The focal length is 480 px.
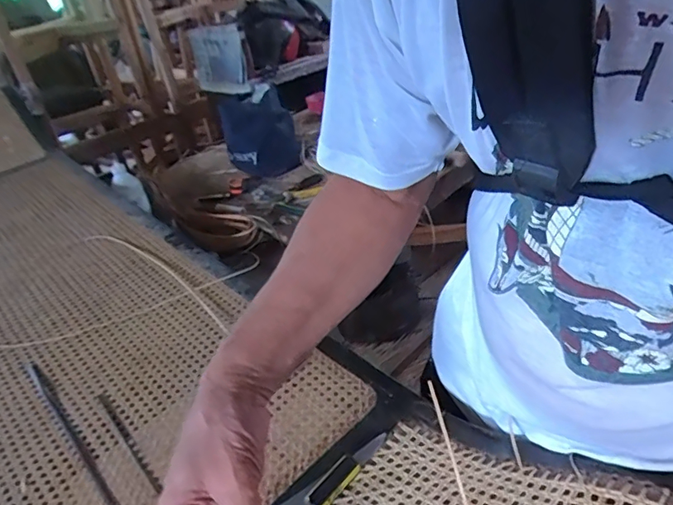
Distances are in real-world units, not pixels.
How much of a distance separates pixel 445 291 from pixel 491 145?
0.365 metres

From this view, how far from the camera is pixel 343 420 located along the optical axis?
584mm

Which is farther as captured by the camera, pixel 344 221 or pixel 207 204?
pixel 207 204

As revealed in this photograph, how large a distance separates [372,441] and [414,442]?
48mm

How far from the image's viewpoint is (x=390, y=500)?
484mm

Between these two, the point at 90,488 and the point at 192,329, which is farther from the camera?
the point at 192,329

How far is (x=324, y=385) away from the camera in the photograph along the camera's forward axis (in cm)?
62.5

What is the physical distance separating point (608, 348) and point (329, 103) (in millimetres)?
252

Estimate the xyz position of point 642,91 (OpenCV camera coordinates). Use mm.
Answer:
(120, -63, 189)

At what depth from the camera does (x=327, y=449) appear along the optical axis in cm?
55.9

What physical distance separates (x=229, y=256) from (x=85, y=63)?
1711 mm

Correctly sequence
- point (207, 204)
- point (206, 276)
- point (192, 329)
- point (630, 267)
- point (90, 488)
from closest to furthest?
point (630, 267) < point (90, 488) < point (192, 329) < point (206, 276) < point (207, 204)

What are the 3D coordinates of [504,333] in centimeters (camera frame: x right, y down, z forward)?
(12.8, 6.1, 36.8)

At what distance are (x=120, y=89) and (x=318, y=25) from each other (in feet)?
3.774

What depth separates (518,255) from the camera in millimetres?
311

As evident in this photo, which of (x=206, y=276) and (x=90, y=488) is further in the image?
(x=206, y=276)

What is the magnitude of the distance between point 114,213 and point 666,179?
1.050 m

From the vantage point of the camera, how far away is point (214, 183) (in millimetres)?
1355

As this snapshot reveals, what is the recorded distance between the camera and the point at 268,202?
3.958 ft

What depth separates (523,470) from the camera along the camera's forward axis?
45.8 cm

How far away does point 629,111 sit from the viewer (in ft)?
0.649

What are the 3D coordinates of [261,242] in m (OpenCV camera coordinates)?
(-0.157, -0.022, 1.018)

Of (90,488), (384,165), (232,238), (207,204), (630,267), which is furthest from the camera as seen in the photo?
(207,204)
